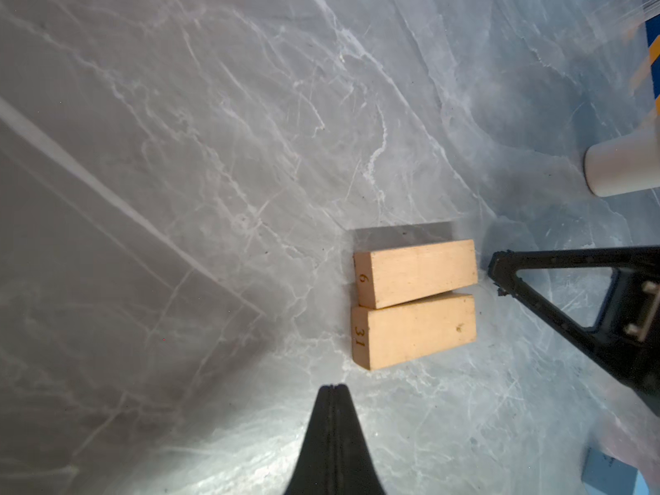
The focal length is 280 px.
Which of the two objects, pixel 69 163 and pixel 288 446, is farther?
pixel 288 446

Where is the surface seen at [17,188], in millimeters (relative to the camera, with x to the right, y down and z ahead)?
(-94, -17, 84)

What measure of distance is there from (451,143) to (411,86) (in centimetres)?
4.3

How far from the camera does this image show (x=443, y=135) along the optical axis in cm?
17.5

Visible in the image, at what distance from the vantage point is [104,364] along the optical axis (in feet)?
0.303

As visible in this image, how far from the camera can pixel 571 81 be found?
269 mm

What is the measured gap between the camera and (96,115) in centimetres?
9.4

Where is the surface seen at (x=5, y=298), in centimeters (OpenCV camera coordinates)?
(-9.4, 1.4, 8.2)

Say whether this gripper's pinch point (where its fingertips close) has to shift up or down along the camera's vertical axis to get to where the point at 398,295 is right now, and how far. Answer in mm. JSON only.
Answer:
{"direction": "up", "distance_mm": 28}

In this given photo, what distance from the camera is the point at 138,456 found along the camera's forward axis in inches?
3.75

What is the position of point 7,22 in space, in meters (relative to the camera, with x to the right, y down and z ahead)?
(-0.098, -0.064, 0.085)

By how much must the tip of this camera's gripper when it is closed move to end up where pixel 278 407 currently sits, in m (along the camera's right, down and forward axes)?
(-0.022, 0.013, 0.023)

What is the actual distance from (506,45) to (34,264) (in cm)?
30.7

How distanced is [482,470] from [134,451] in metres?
0.194

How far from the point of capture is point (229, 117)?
11.4 cm

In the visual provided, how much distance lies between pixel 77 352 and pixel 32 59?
0.285 feet

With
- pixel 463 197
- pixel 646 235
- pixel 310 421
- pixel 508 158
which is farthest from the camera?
pixel 646 235

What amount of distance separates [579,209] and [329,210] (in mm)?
273

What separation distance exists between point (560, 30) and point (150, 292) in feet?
1.290

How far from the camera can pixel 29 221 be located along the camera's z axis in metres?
0.085

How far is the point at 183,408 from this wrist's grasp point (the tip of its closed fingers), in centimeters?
5.4

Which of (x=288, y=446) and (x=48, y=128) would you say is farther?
(x=288, y=446)

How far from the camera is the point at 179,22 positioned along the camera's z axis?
10.7 cm

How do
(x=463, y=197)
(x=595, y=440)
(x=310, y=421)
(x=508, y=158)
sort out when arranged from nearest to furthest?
1. (x=310, y=421)
2. (x=463, y=197)
3. (x=508, y=158)
4. (x=595, y=440)

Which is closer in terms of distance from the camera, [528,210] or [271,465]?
[271,465]

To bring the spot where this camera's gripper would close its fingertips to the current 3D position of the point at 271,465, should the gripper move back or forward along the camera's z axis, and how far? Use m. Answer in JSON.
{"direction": "forward", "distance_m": 0.020}

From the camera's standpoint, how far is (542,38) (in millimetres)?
245
